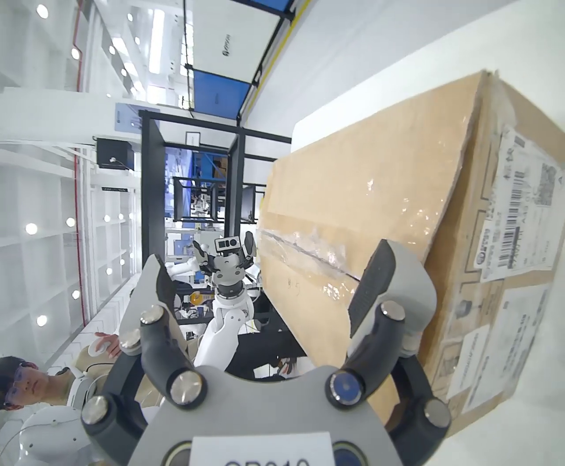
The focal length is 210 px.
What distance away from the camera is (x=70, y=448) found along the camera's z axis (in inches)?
13.18

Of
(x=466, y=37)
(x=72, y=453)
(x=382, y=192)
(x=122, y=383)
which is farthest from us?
(x=72, y=453)

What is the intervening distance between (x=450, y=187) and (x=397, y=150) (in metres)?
0.05

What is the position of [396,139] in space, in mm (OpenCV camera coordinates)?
(83, -66, 141)

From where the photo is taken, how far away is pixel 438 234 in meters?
0.11

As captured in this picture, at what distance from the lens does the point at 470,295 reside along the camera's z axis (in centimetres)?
11.2

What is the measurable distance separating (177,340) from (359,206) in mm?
152

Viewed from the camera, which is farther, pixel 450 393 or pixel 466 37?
pixel 466 37

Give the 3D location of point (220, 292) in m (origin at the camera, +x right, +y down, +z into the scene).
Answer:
(-0.128, 0.132, 0.493)

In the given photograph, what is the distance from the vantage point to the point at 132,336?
0.07 metres

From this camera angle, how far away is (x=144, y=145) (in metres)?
0.69

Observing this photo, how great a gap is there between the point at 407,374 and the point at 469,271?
0.07 meters

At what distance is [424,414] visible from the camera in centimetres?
6.0

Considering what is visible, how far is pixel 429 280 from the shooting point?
77mm

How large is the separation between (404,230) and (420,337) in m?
0.07

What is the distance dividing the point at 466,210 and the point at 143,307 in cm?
15.3

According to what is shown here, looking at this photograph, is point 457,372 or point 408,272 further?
point 457,372

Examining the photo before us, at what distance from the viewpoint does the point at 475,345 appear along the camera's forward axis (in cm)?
12.4

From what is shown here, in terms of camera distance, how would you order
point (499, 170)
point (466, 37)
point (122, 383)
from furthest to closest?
point (466, 37) > point (499, 170) > point (122, 383)

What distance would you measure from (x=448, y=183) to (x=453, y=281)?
51 mm

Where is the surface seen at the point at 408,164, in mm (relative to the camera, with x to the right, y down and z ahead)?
(84, -45, 130)

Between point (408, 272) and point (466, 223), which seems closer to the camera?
point (408, 272)

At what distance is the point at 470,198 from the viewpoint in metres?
0.10
